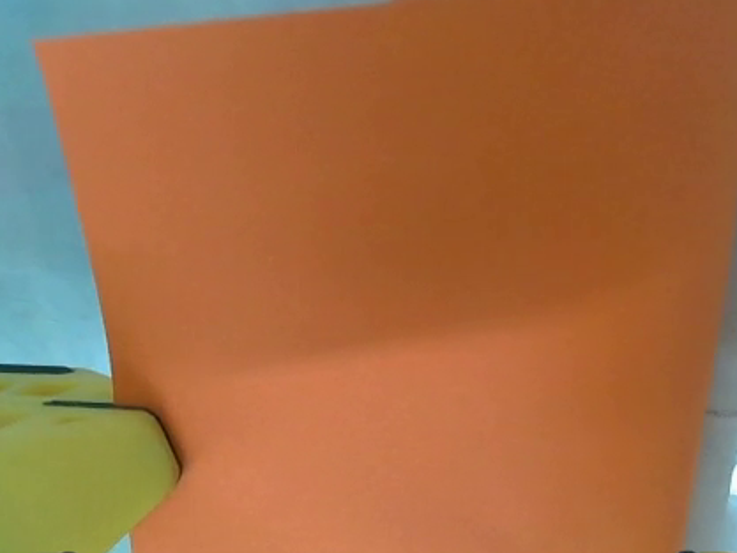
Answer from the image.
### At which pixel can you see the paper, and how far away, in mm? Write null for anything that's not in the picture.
(410, 345), 119 millimetres

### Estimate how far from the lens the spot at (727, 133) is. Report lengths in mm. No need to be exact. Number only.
107

